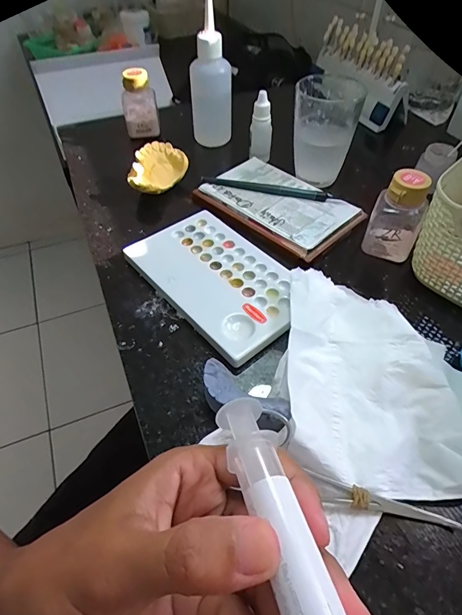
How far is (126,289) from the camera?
323 millimetres

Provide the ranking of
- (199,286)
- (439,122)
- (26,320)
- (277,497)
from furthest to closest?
(26,320)
(439,122)
(199,286)
(277,497)

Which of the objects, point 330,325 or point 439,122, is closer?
point 330,325

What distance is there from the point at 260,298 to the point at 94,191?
0.781 feet

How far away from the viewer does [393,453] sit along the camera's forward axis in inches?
8.92

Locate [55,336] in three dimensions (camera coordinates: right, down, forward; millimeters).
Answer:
(-636, 105, 1373)

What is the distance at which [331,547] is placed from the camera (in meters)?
0.201

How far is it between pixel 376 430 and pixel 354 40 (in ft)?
1.714

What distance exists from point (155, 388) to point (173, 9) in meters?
1.119

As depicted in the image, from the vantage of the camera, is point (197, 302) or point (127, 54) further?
point (127, 54)

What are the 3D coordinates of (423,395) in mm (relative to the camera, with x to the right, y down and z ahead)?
(123, 56, 243)

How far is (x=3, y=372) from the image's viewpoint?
1391mm

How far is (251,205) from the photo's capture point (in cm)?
37.4

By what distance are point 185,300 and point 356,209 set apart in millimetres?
194

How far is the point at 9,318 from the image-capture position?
126.8cm

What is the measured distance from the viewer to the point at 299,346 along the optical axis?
0.261 meters

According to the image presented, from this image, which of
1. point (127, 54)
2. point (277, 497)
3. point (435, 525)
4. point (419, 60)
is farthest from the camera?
point (127, 54)

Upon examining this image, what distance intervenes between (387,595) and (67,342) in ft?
4.651

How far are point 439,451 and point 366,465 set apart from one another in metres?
0.042

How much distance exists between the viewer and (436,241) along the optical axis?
0.926ft

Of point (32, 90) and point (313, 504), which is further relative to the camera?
point (32, 90)

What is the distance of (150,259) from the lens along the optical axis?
32.8 cm

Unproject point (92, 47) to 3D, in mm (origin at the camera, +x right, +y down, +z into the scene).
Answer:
(-303, -569, 827)
